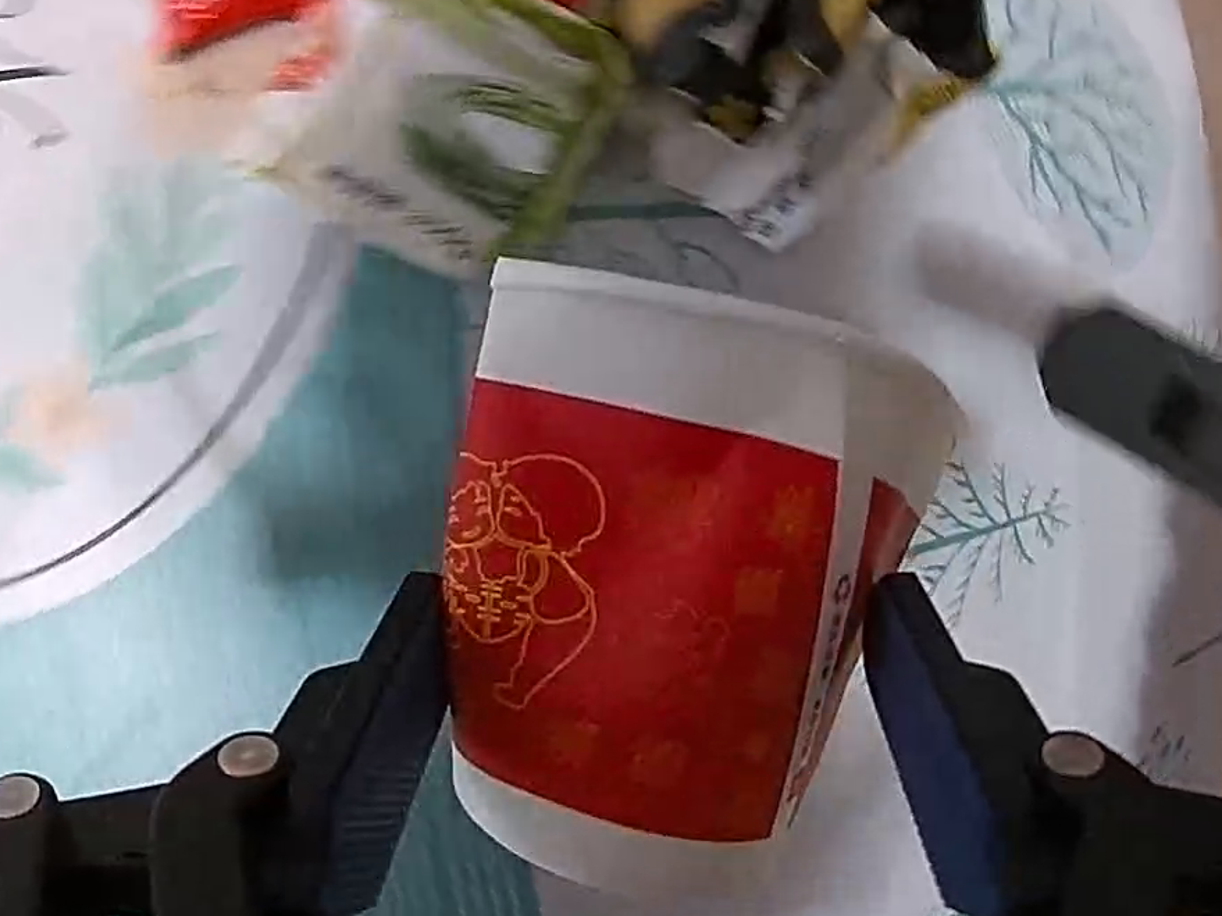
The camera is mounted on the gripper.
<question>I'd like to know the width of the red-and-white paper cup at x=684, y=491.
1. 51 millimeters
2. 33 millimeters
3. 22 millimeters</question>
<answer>1. 51 millimeters</answer>
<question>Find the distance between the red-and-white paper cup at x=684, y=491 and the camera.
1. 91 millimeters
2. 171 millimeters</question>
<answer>1. 91 millimeters</answer>
